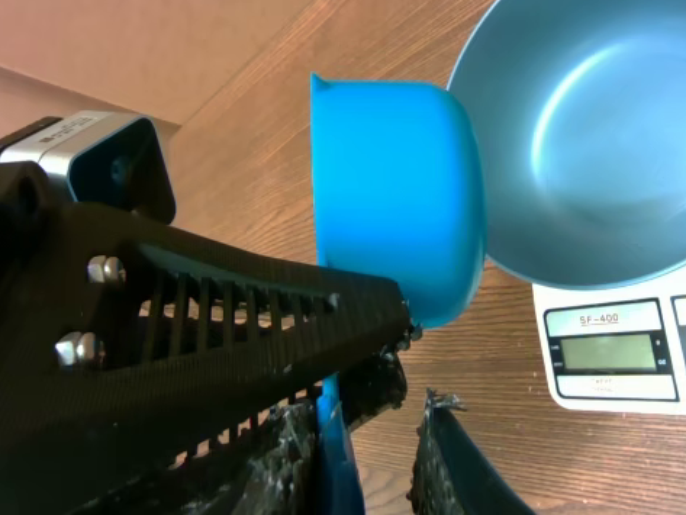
| the small blue scoop L-R distance from jaws | Right: 4 millimetres |
| jaw tips to the small blue scoop forward along the gripper's pointing direction | 54 millimetres |
| the small blue scoop vertical offset from gripper line, gripper frame | Up: 37 millimetres |
